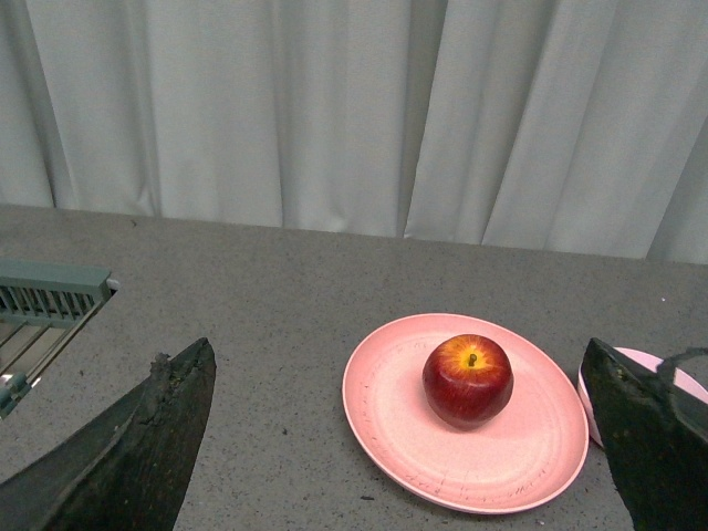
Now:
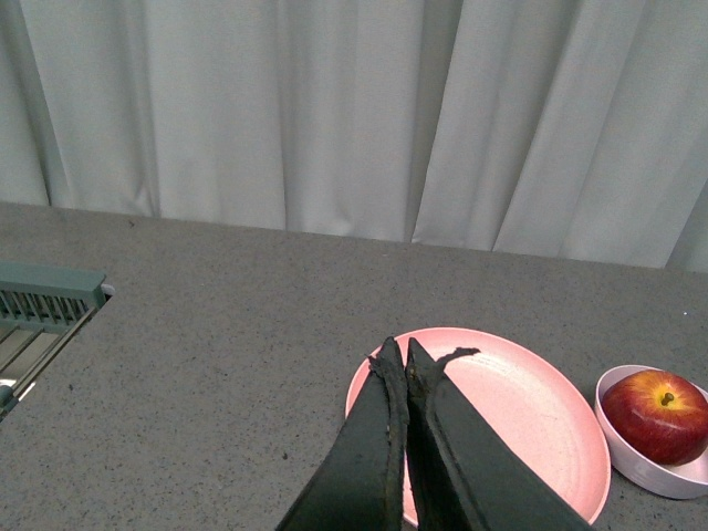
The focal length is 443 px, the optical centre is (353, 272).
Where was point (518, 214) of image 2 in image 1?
[504, 208]
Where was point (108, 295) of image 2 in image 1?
[114, 290]
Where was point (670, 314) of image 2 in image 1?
[650, 301]
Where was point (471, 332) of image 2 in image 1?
[461, 318]
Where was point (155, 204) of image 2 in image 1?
[156, 204]
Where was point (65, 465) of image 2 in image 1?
hidden
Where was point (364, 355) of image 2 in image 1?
[358, 341]
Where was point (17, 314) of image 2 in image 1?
[25, 310]
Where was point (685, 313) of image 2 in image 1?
[663, 299]
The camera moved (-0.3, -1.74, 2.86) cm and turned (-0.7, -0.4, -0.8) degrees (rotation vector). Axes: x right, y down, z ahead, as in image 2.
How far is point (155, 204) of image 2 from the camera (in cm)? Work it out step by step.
In image 1: (156, 204)
Lens distortion: small
Corrected for the turn = (156, 204) rotated by (0.7, 0.4, 0.8) degrees = (160, 196)
Shift in y = 196 − 204 = -8 px, too small to triangulate
Depth ≈ 72.6 cm
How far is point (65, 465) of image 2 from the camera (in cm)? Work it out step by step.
In image 1: hidden, so can't triangulate
Depth ≈ 36.6 cm
